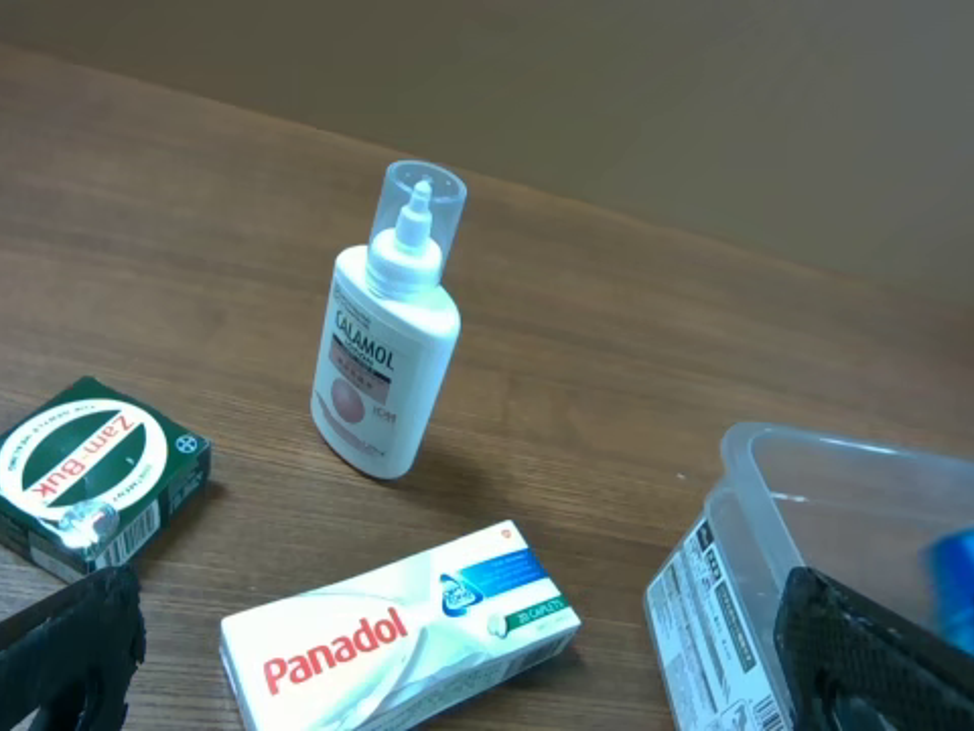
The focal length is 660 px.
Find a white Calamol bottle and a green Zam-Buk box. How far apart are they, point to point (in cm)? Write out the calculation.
White Calamol bottle: at (392, 323), depth: about 24.9 cm
Green Zam-Buk box: at (78, 486), depth: about 23.2 cm
Gap in the image plane: about 12.4 cm
Depth gap = 24.9 - 23.2 = 1.7 cm
Distance = sqrt(gap in the image plane^2 + depth gap^2) = sqrt(12.4^2 + 1.7^2) = 12.5 cm
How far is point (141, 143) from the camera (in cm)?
47.7
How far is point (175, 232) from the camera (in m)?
0.408
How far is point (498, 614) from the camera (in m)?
0.237
